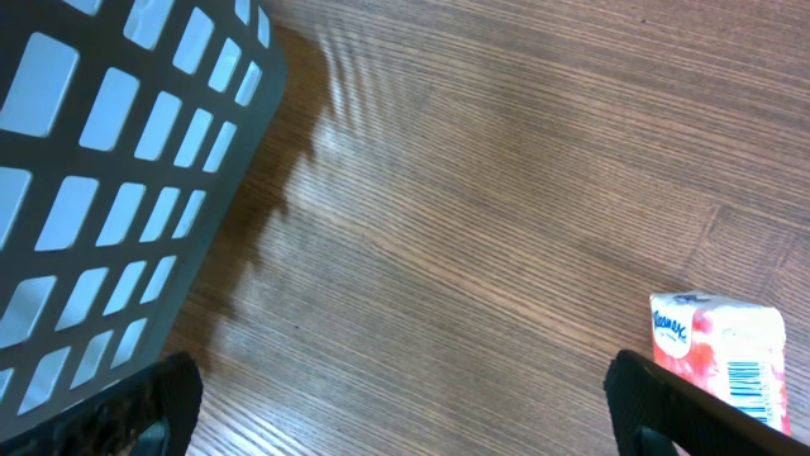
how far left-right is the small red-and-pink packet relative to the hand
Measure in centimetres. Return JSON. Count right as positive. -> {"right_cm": 12.6}
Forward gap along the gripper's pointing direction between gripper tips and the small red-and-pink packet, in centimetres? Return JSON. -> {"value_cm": 5.7}
